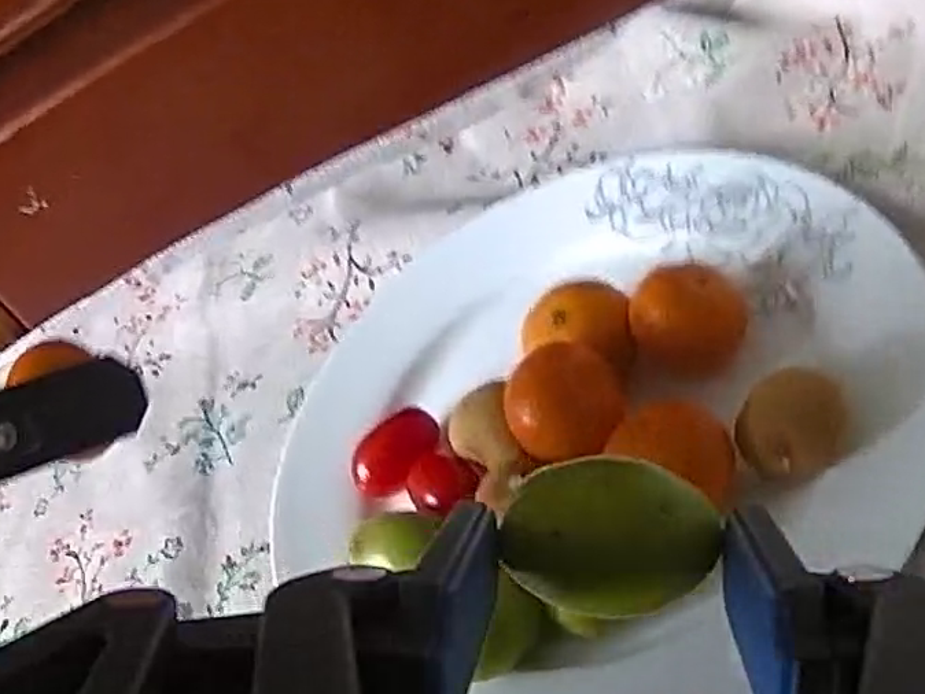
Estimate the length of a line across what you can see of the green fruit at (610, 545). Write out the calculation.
Physical span: about 2.3 cm
Opposite edges: (610, 457), (610, 617)
Apparent span = 617 - 457 = 160 px
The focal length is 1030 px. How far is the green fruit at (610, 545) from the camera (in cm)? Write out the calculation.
Depth = focal length * physical span / apparent span = 1030 * 2.3 / 160 = 14.8 cm
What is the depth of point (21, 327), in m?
0.460
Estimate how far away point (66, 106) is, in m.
0.381
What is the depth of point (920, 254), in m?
0.289
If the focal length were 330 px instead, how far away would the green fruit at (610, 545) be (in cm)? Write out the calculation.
Depth = focal length * physical span / apparent span = 330 * 2.3 / 160 = 4.7 cm
